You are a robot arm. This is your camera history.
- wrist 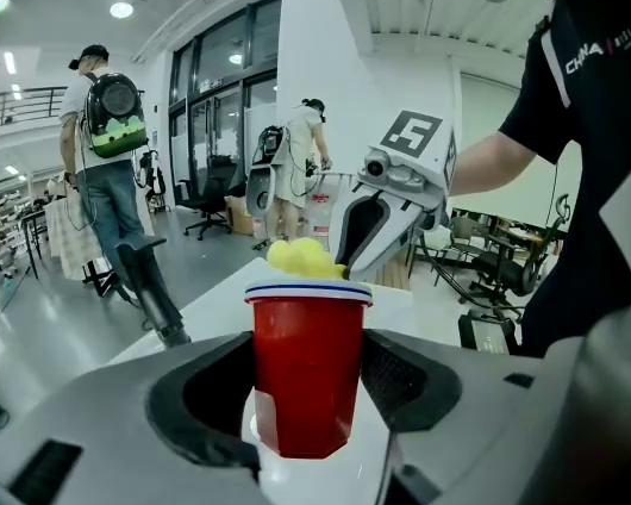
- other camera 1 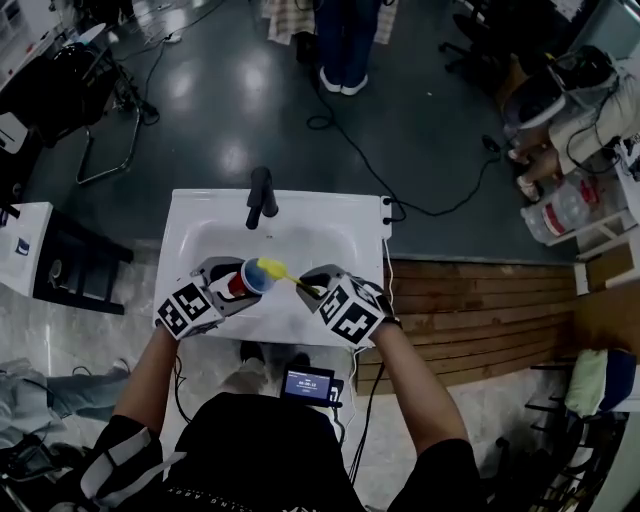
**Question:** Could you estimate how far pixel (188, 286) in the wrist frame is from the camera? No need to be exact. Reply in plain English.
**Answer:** 116 centimeters from the camera.

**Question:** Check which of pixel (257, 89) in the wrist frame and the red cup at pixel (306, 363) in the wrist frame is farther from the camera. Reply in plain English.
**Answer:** My answer is pixel (257, 89) in the wrist frame.

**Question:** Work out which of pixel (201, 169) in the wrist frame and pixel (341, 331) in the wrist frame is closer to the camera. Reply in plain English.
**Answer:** Should be pixel (341, 331) in the wrist frame.

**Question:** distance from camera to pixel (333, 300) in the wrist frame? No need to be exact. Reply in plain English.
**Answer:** Approximately 7 centimeters.

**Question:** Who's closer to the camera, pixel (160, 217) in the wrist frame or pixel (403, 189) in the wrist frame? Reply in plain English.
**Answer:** Pixel (403, 189) in the wrist frame is closer.

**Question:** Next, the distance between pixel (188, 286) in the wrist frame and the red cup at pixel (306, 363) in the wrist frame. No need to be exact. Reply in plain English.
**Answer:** ~145 centimeters

